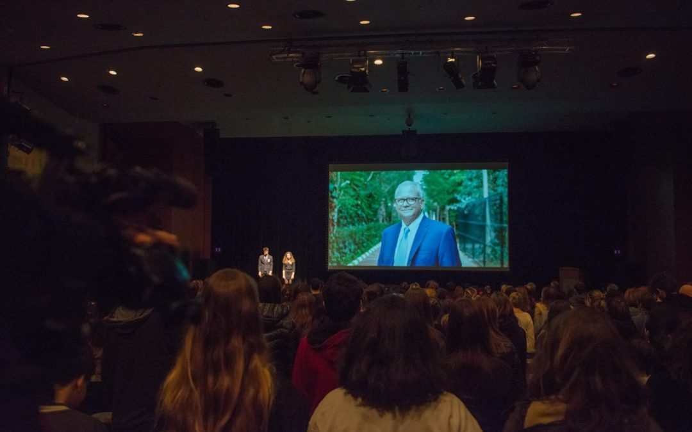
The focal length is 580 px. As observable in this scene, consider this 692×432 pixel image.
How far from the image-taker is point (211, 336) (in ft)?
5.40

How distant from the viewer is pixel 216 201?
15.2 metres

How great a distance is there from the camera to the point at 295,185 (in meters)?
15.1

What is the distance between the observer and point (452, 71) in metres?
8.08

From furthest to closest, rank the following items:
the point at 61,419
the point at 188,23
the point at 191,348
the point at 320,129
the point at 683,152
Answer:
the point at 320,129
the point at 683,152
the point at 188,23
the point at 191,348
the point at 61,419

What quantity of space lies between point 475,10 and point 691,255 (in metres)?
7.74

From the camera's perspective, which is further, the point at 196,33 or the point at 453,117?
the point at 453,117

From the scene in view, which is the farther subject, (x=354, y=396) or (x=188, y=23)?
(x=188, y=23)

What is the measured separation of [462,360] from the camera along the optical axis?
7.70 ft

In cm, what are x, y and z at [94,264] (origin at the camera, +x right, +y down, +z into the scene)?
(-30, 6, 69)

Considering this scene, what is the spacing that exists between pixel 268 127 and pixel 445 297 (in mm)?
9014

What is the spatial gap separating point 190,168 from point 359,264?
481cm

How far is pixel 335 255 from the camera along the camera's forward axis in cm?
1468

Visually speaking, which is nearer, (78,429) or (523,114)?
(78,429)

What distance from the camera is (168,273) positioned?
0.72 metres

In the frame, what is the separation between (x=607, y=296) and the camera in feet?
18.5

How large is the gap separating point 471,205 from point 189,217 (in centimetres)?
676

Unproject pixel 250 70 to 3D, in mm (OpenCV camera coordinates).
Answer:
(-1534, -2330, 9234)

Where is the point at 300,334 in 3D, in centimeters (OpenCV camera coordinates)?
(-27, 72, 348)

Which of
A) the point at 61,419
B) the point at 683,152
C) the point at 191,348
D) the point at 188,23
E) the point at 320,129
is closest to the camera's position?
the point at 61,419

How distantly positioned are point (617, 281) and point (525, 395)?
13.2 m

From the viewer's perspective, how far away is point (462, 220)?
13727 mm

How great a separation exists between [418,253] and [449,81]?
5.16 metres
